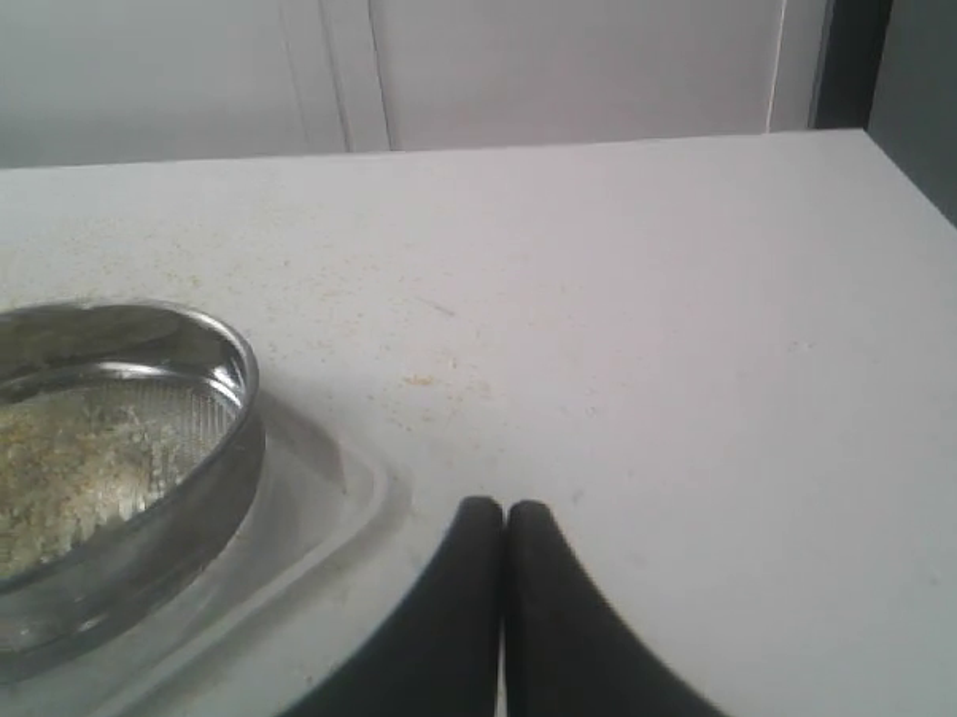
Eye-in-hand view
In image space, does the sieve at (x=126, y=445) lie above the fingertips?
Yes.
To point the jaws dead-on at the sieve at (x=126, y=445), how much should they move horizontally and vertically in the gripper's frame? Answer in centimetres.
Left 17.3 centimetres, then down 9.9 centimetres.
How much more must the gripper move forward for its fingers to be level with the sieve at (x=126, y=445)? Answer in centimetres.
Approx. 22.9 centimetres.
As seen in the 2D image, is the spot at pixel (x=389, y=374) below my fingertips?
No.
